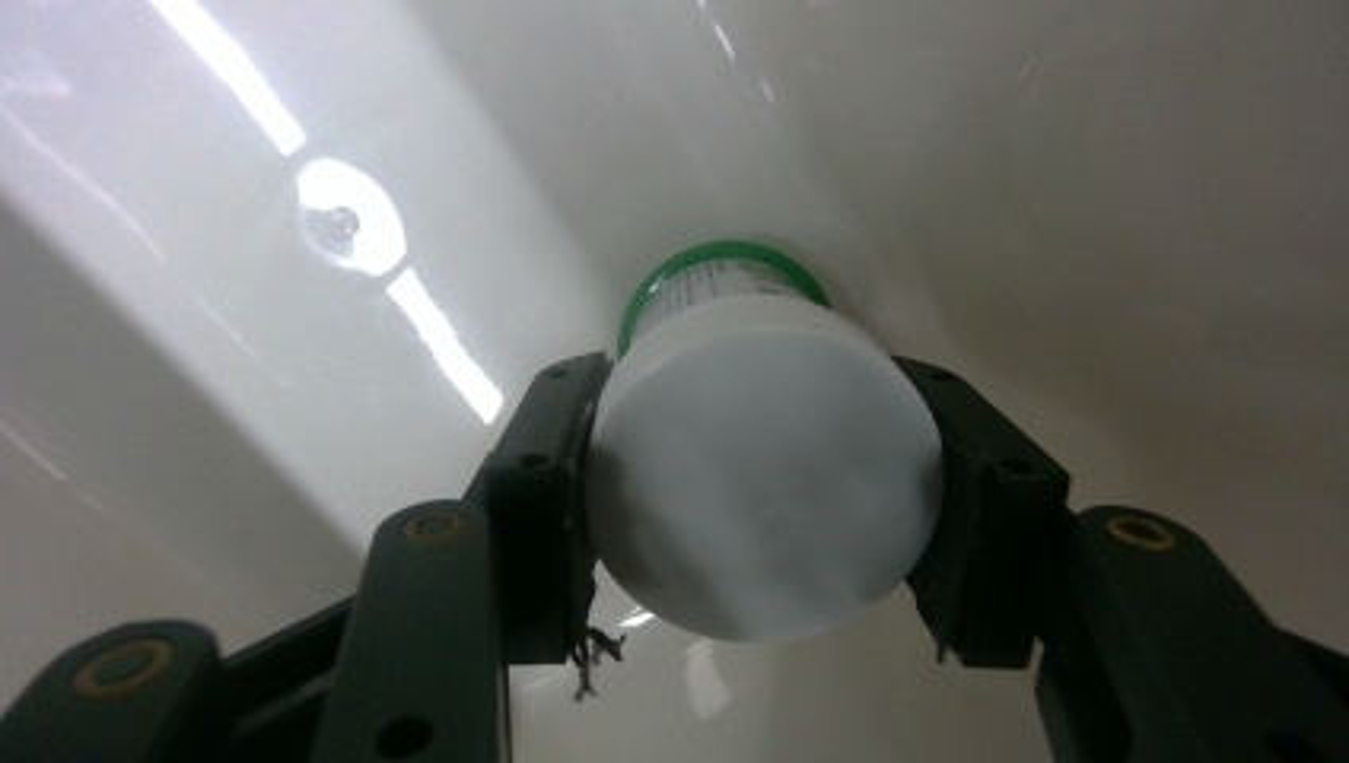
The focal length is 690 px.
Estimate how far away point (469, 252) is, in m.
0.131
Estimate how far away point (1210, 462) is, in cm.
16.9
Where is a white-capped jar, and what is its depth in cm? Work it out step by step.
Position in the image: (749, 462)
Edge pixels: (617, 582), (867, 341)
Size in the image = sqrt((867 - 617)^2 + (582 - 341)^2) = 347 px
Physical size: about 4.1 cm
Depth = focal length * physical size / size in the image = 690 * 4.1 / 347 = 8.2 cm
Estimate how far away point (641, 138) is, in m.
0.127
